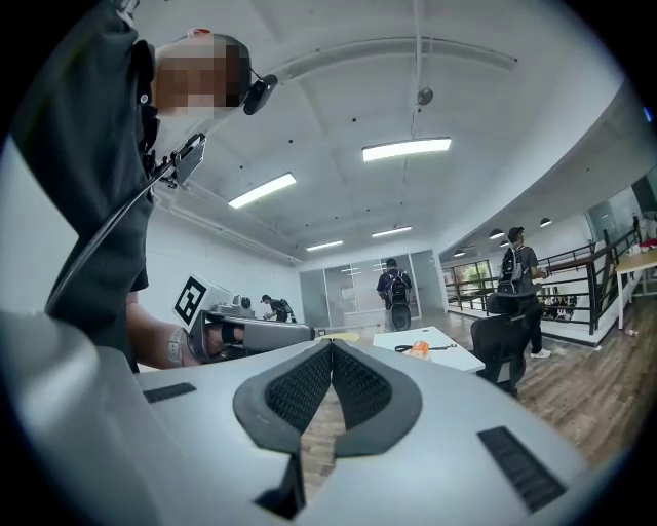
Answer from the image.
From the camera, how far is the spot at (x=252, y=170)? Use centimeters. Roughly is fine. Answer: 254
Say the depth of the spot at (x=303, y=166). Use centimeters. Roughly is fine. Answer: 272
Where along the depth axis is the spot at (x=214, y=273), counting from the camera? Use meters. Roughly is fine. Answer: 2.88
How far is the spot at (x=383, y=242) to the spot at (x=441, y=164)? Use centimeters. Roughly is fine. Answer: 317
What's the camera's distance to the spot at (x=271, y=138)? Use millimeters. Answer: 2016
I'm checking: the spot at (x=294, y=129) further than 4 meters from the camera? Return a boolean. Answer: False
